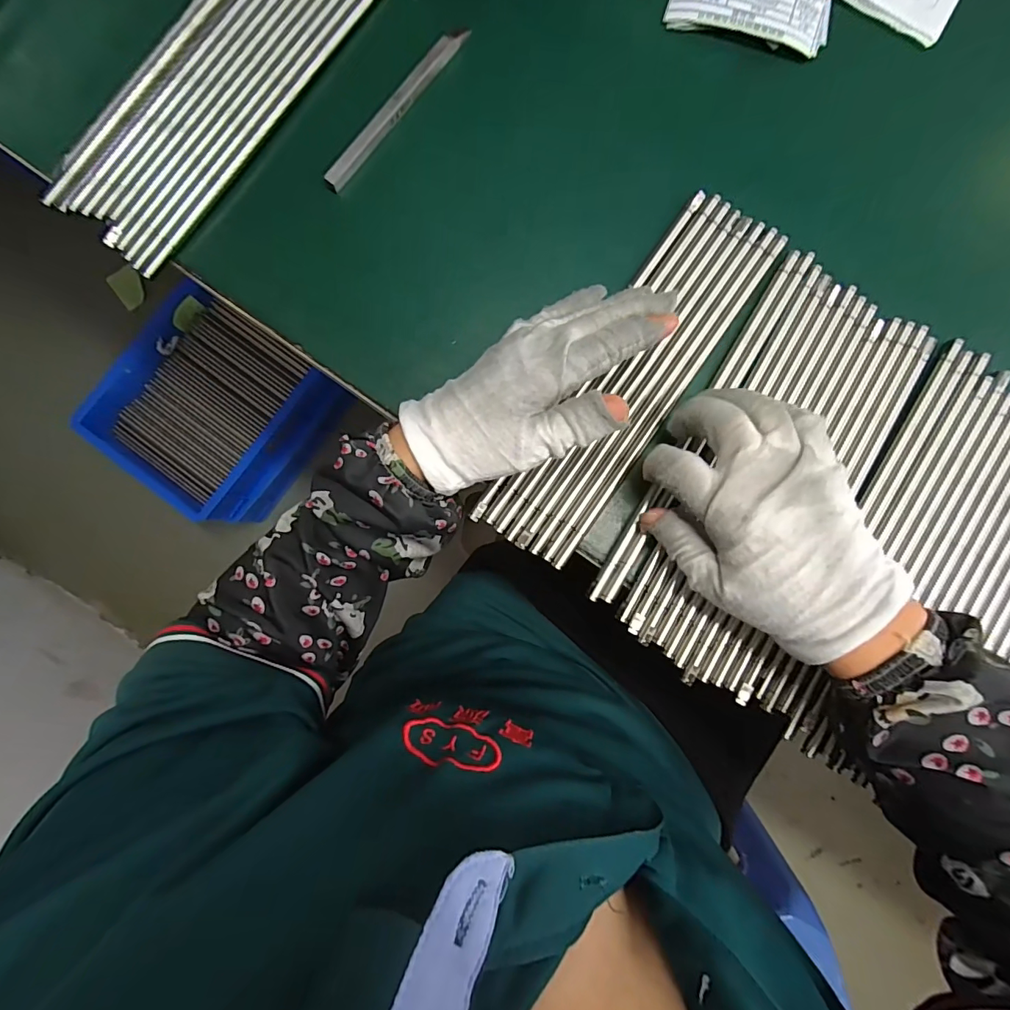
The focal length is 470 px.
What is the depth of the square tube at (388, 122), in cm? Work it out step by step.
Opposite edges: (461, 31), (330, 187)
Physical size: about 12.8 cm
Size in pixels = sqrt((461 - 330)^2 + (187 - 31)^2) = 204 px
Distance from the camera = focal length * physical size / size in pixels = 470 * 12.8 / 204 = 29.5 cm
